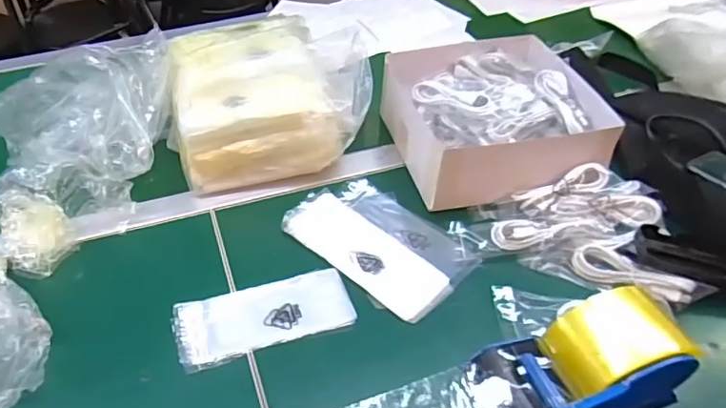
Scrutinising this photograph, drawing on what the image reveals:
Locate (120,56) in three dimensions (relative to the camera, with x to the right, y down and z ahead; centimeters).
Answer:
(-28.3, -17.2, 58.8)

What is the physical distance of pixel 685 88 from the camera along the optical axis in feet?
2.759

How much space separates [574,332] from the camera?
0.462m

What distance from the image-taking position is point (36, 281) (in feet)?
1.780

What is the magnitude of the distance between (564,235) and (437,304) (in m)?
0.151

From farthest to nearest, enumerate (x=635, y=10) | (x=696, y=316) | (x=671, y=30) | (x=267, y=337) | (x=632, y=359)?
(x=635, y=10), (x=671, y=30), (x=696, y=316), (x=267, y=337), (x=632, y=359)

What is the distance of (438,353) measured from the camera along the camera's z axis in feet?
1.685

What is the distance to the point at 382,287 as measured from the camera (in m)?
0.562

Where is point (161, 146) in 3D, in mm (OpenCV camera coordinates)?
(-268, -76, 679)

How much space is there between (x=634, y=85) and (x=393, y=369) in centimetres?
58.3

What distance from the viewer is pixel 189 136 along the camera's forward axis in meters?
0.588

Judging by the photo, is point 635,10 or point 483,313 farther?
point 635,10

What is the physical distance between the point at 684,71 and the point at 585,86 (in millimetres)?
242

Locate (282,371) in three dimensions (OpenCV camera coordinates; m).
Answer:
(-0.076, 0.153, 0.493)

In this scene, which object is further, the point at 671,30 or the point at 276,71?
the point at 671,30

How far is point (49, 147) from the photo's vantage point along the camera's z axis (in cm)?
57.2

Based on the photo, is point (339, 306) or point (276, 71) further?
point (276, 71)

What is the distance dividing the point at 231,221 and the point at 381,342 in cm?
22.1

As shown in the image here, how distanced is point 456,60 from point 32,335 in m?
0.599

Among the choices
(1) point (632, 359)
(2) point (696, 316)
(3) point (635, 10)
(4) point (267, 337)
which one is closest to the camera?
(1) point (632, 359)

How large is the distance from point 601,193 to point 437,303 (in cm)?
22.8

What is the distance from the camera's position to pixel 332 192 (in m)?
0.642

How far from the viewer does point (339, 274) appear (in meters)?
0.568
